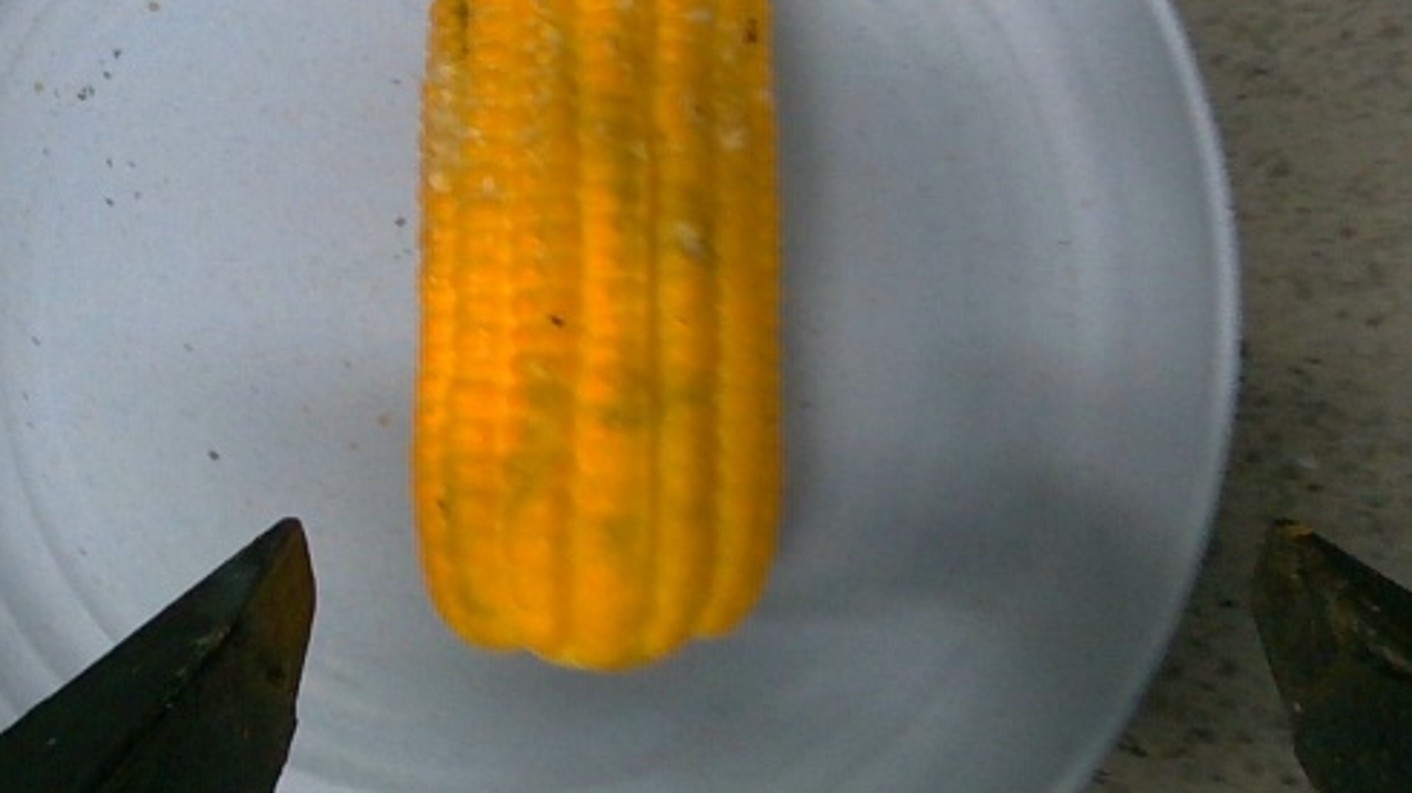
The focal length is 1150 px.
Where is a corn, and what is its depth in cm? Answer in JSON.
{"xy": [599, 380], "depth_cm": 13.6}
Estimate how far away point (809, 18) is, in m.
0.192
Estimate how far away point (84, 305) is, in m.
0.183
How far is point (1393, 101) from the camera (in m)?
0.198
